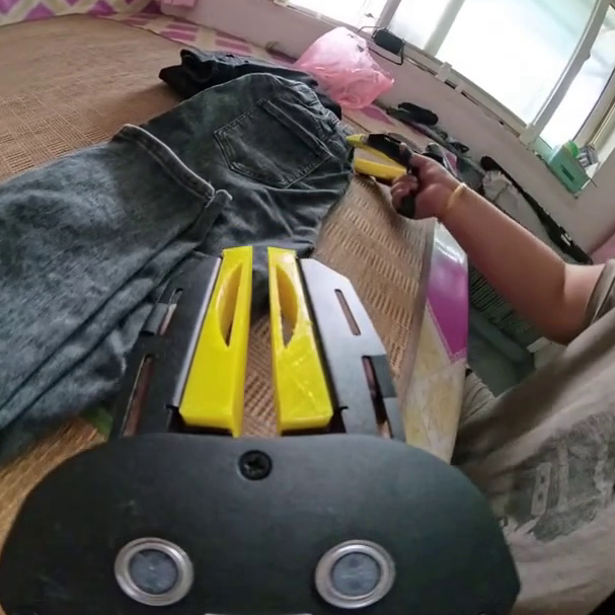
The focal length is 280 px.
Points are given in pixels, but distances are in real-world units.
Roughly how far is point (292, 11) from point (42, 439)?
175.2cm

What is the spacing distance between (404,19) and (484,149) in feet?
2.48

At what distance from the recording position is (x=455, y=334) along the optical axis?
15.89 inches

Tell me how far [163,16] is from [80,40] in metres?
0.96

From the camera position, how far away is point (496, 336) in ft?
5.41

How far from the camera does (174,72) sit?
0.41 m

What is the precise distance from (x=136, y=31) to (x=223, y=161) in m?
1.08

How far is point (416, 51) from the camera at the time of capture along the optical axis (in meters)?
0.95

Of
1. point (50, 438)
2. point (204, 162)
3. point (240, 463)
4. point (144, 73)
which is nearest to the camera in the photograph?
point (240, 463)

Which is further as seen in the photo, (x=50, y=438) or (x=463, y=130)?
(x=463, y=130)

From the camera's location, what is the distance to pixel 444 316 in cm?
41.3

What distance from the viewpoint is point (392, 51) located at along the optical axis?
940 millimetres

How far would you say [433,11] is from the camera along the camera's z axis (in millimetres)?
823

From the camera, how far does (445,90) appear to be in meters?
1.00

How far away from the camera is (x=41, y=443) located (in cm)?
13.4

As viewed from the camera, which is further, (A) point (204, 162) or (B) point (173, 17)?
(B) point (173, 17)

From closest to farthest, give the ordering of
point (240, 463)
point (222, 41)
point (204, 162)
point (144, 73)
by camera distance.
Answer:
point (240, 463), point (204, 162), point (144, 73), point (222, 41)

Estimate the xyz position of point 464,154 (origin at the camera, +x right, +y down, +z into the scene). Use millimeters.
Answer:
(754, -651, 1098)

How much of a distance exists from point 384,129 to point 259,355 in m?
0.92

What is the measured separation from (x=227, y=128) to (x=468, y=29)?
4.839 ft

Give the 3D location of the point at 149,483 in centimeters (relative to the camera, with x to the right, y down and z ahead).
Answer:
(-2.9, 3.7, 4.6)

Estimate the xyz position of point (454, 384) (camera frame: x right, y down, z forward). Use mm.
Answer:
(191, 106, 353)

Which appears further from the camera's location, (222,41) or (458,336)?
(222,41)
